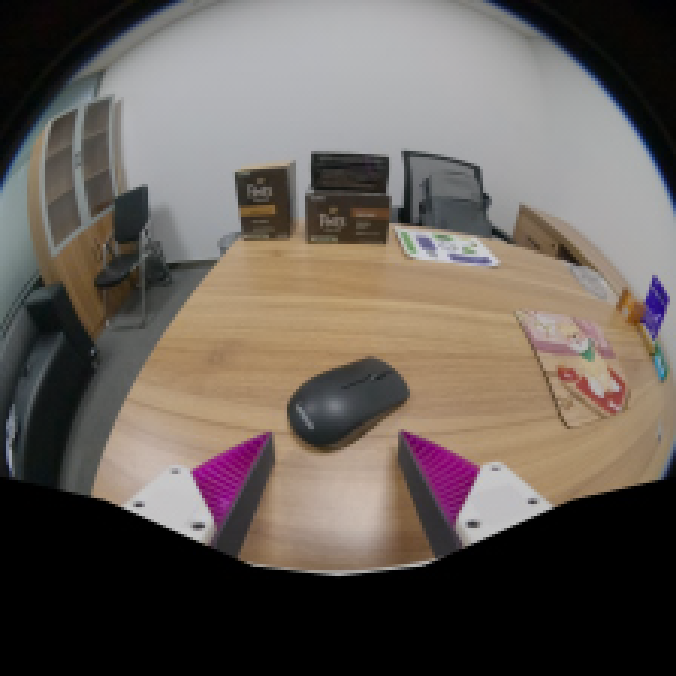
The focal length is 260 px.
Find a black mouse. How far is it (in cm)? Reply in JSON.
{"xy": [336, 405], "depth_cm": 19.6}
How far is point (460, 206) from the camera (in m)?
0.97
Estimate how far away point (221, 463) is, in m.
0.11
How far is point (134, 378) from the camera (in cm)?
108.8
